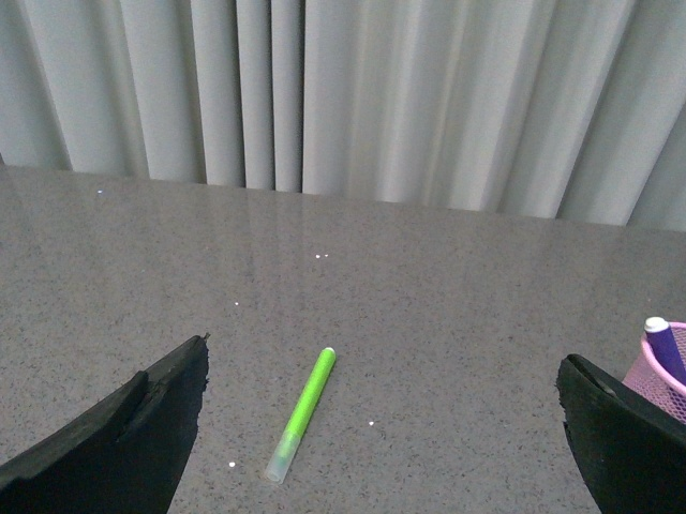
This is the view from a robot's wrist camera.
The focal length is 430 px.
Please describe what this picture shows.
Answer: The picture shows a bright green, marker-like stick lying on a speckled grey surface between two black gripper fingers, with a pink mesh container partly visible at the right and a pale curtain in the background.
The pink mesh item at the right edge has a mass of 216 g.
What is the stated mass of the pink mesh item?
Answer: The stated mass of the pink mesh item is 216 g.
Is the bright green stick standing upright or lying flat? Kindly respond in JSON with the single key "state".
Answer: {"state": "lying flat"}
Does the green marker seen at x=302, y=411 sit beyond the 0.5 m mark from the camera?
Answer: no
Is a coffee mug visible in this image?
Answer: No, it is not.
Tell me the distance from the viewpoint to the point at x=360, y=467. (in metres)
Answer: 0.318 m
